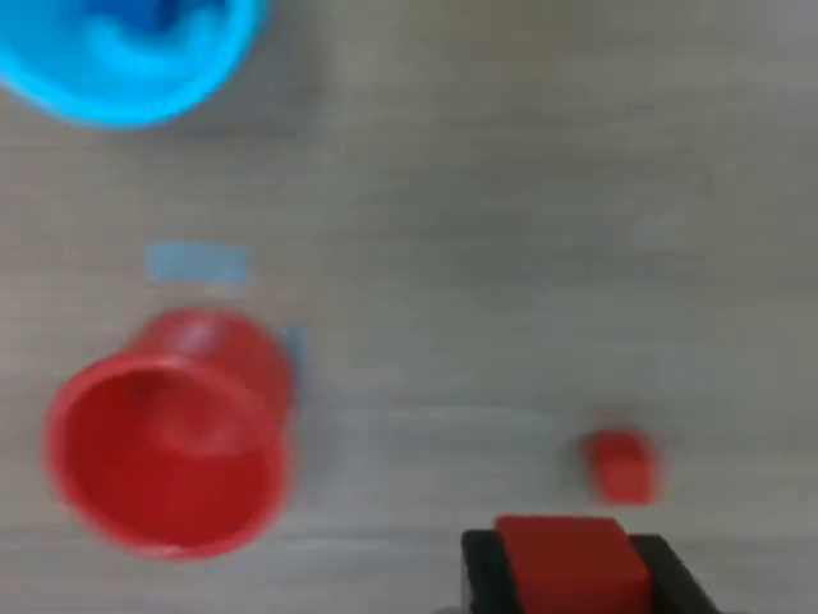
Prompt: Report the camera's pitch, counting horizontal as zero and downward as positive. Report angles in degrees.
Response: 68 deg

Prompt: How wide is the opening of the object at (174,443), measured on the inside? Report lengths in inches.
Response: 3 inches

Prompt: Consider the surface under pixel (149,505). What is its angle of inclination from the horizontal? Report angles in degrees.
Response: 83 deg

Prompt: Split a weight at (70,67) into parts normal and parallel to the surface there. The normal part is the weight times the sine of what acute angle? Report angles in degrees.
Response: 1 deg

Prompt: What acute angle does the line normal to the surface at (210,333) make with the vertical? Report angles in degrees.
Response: 83 deg

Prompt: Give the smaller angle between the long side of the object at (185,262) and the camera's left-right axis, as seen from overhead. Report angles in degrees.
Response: 3 deg

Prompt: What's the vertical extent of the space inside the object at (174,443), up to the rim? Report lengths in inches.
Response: 3 inches

